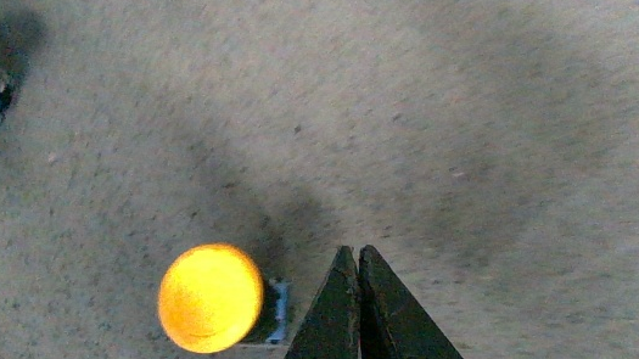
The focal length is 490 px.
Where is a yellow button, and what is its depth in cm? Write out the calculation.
Pixel: (211, 299)
Edges: (211, 243), (211, 352)
Apparent span = 352 - 243 = 109 px
Physical span ~ 3.7 cm
Distance = focal length * physical span / apparent span = 490 * 3.7 / 109 = 16.6 cm
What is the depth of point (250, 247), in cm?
25.4
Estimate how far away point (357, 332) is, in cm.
7.8
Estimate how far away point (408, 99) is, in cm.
28.1
